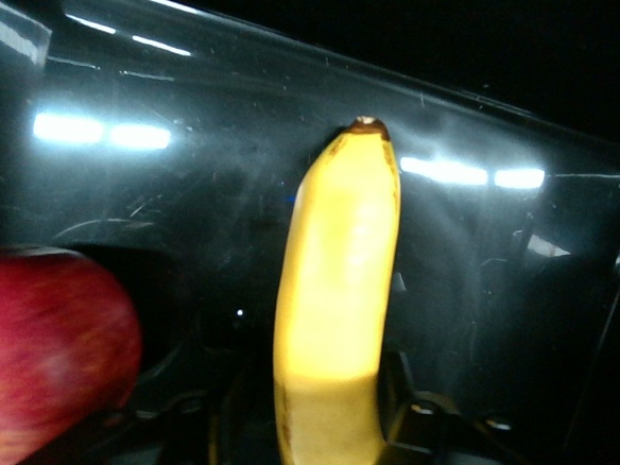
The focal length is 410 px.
* **lateral correction for the apple:** Left
* **the apple z-depth:** 4.2 inches
* **distance, fingertips to the banana:** 2.4 inches
